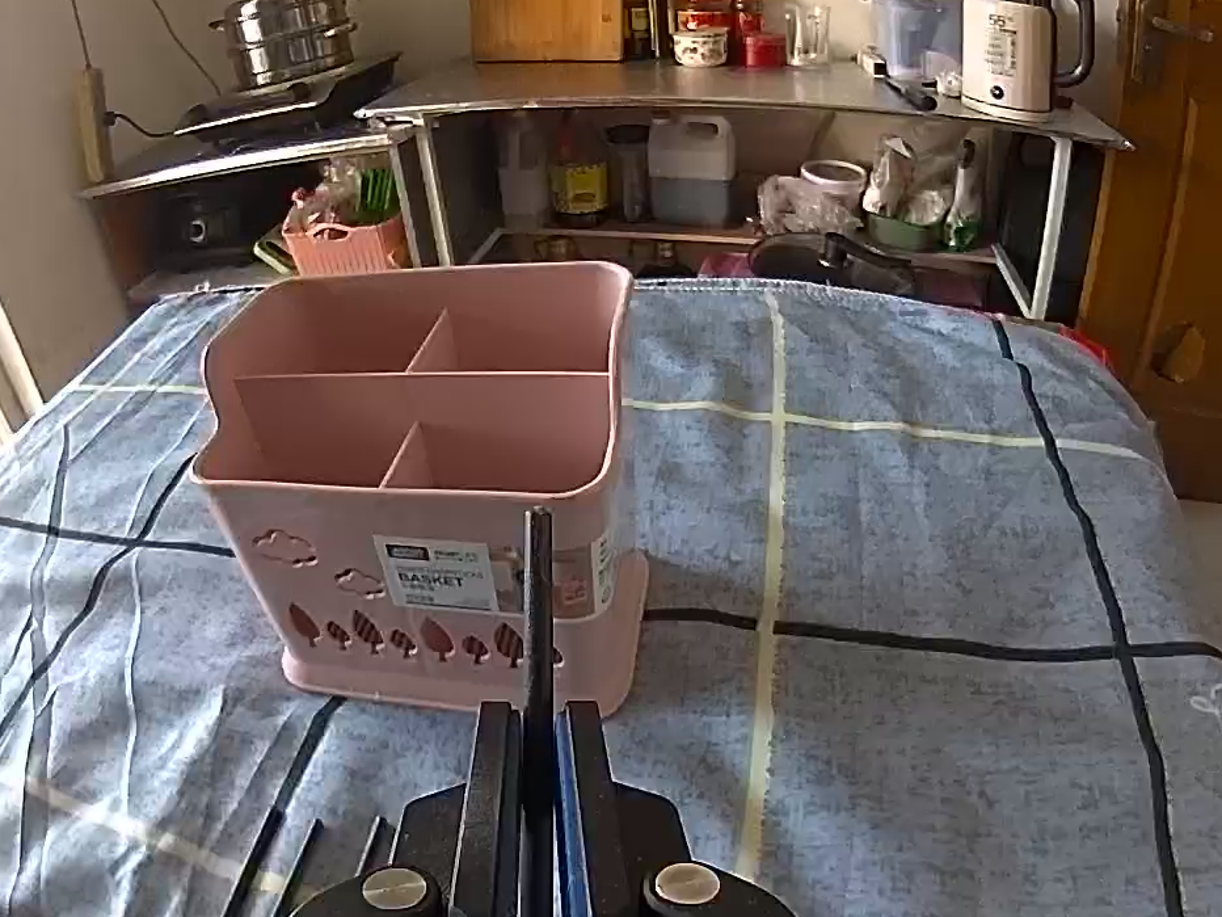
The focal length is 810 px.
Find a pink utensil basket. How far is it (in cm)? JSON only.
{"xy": [391, 417], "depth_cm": 28.2}
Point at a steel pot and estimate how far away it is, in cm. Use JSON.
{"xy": [282, 32], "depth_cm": 121.2}
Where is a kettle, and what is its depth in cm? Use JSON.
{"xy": [1010, 26], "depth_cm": 80.8}
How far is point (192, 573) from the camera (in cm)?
38.4
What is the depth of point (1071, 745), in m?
0.246
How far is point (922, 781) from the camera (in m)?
0.251
